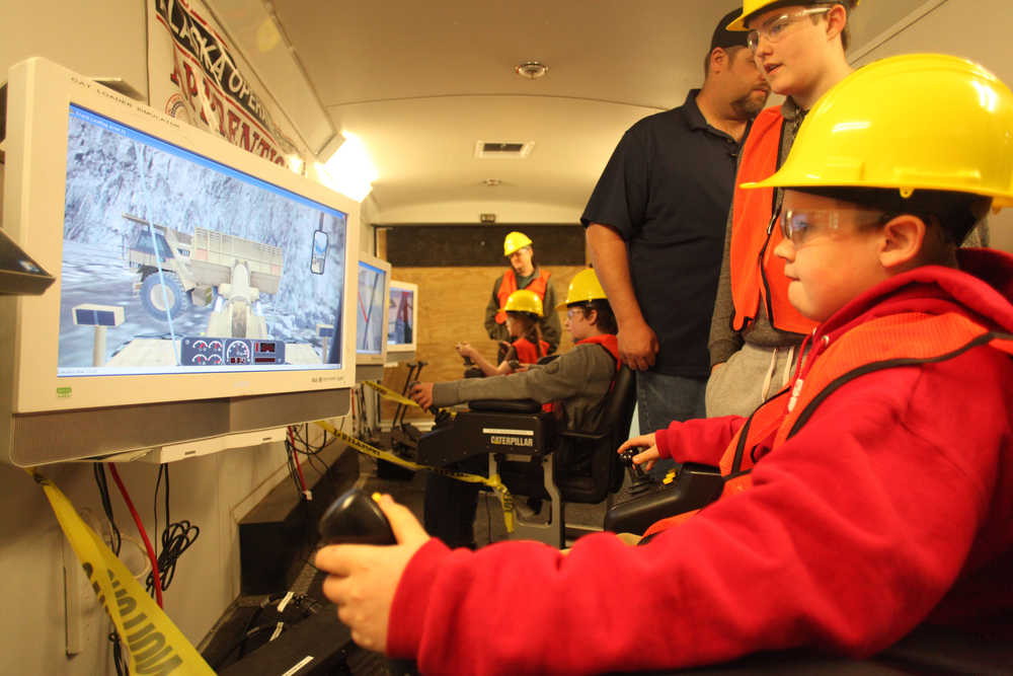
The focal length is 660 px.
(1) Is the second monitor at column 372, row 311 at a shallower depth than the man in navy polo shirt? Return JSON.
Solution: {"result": false}
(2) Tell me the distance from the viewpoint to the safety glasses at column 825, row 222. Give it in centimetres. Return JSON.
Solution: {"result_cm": 76.3}
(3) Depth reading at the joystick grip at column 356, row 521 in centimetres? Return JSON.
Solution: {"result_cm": 62.8}
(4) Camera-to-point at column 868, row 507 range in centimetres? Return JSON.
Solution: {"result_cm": 55.9}
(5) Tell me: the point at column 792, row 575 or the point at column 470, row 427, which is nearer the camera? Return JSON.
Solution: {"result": "point at column 792, row 575"}
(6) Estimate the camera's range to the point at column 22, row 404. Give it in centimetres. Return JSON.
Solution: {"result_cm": 80.8}
